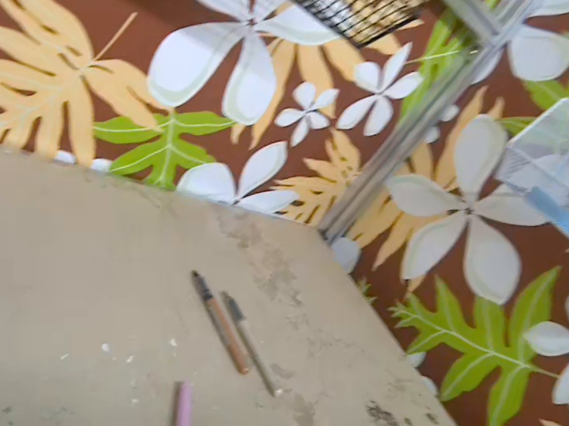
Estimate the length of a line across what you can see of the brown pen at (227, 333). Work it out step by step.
Physical size ≈ 11.7 cm
Opposite edges: (194, 270), (247, 372)
Apparent size = √((247 - 194)² + (372 - 270)²) = 115 px
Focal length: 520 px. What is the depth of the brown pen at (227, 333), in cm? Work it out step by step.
Distance from the camera = focal length · physical size / apparent size = 520 · 11.7 / 115 = 52.9 cm
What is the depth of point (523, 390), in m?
0.693
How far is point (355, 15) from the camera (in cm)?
63.8
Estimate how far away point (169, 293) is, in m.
0.514
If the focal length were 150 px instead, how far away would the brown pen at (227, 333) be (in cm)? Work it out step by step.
Distance from the camera = focal length · physical size / apparent size = 150 · 11.7 / 115 = 15.3 cm
